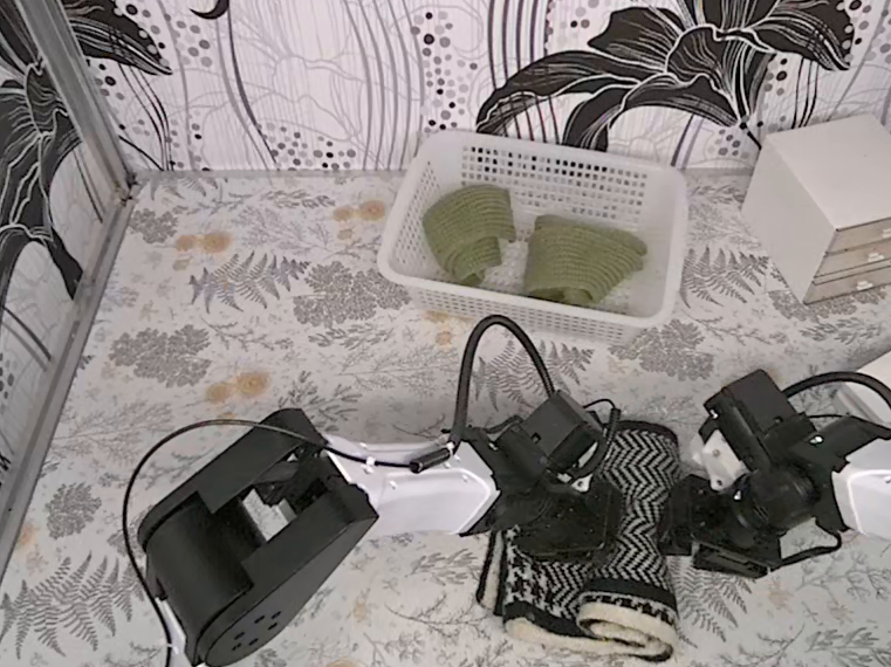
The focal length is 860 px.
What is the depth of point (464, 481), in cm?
63.2
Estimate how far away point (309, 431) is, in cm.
53.2
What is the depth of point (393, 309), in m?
1.089
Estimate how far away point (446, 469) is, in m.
0.623
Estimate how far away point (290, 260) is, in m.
1.136
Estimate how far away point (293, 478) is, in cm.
53.9
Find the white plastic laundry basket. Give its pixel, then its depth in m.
(600, 235), 1.053 m
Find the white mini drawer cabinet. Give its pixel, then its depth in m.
(841, 207), 0.999 m
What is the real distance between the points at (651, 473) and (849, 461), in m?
0.270
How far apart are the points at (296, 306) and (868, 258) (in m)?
0.712
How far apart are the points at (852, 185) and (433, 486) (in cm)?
68.8
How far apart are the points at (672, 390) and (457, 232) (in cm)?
32.4
